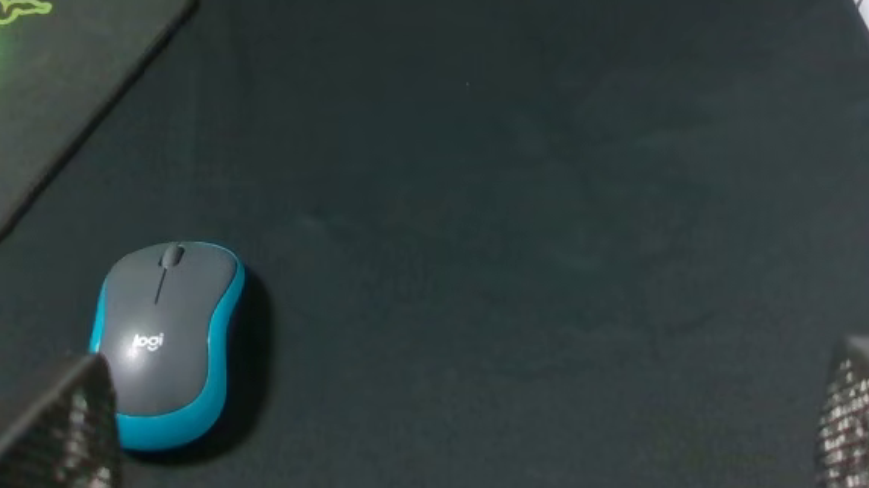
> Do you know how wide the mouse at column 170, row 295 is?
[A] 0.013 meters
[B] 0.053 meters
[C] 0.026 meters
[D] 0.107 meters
B
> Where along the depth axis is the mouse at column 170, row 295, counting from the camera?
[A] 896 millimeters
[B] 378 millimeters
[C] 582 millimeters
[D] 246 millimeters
B
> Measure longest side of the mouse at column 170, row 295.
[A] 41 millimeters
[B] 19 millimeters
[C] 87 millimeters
C
